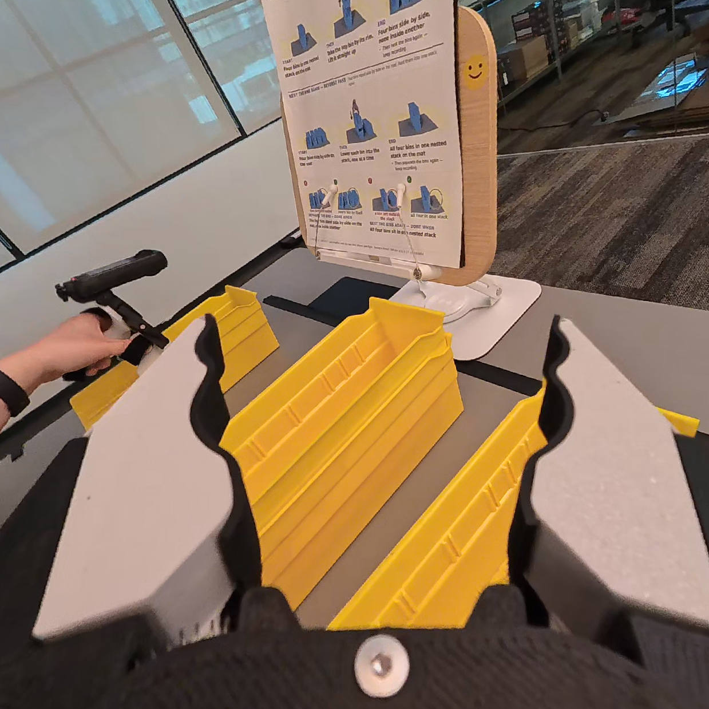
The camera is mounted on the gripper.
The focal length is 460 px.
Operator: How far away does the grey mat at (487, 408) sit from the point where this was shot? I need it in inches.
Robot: Approx. 18.8 in.
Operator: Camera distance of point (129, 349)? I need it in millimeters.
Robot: Approx. 618 mm.
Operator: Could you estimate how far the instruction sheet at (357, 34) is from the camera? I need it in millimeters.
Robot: Approx. 447 mm.
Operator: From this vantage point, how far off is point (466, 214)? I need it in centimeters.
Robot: Approx. 41.5 cm.
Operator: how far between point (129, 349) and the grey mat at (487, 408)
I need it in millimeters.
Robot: Approx. 455 mm.
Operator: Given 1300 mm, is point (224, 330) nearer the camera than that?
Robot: Yes.
